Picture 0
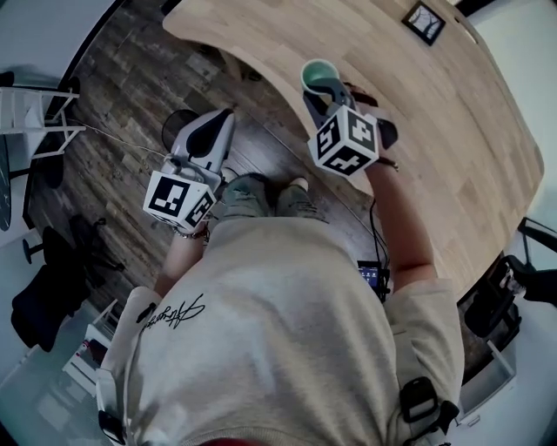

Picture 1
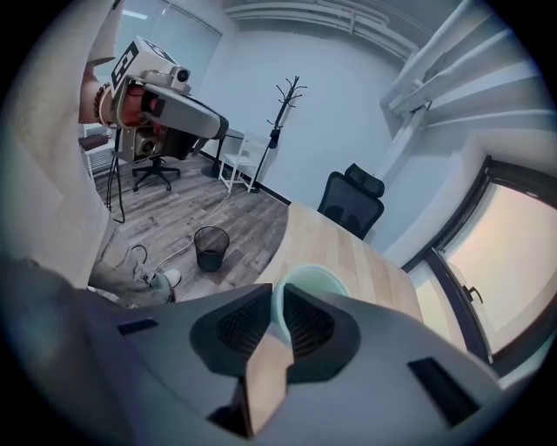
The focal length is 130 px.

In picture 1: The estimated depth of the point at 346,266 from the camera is 38.2 cm.
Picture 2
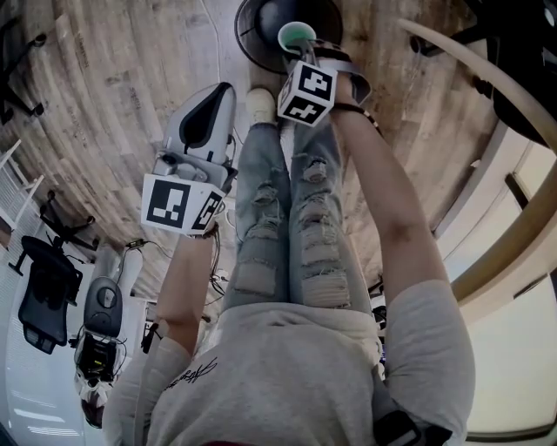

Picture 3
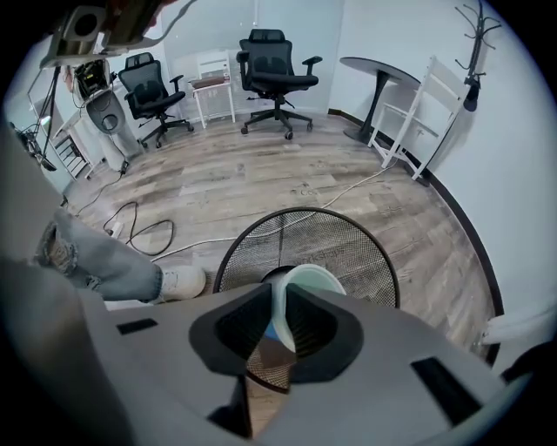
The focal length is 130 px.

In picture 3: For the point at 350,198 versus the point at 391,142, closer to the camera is the point at 350,198.
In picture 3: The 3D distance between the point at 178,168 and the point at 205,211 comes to 50.0 cm.
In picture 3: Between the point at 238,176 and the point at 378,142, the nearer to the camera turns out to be the point at 238,176.
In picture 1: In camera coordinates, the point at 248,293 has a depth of 8.5 cm.
